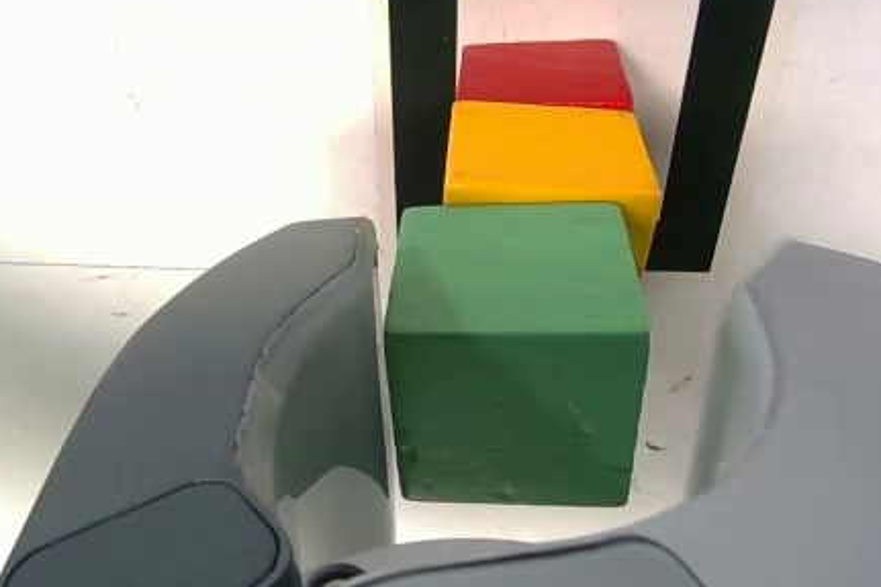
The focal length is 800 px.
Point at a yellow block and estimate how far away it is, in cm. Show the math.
Pixel: (516, 154)
Edge pixels: (451, 141), (658, 197)
Apparent span = sqrt((658 - 451)**2 + (197 - 141)**2) = 214 px
Actual span ~ 4.3 cm
Depth = focal length * actual span / apparent span = 800 * 4.3 / 214 = 16.1 cm
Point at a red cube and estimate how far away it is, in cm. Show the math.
Pixel: (565, 72)
Edge pixels: (462, 65), (625, 75)
Apparent span = sqrt((625 - 462)**2 + (75 - 65)**2) = 163 px
Actual span ~ 4.0 cm
Depth = focal length * actual span / apparent span = 800 * 4.0 / 163 = 19.6 cm
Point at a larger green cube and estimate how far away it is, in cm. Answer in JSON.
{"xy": [516, 318], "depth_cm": 12.2}
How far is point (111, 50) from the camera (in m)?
0.228
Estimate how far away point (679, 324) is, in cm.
26.1
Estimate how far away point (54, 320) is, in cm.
29.3
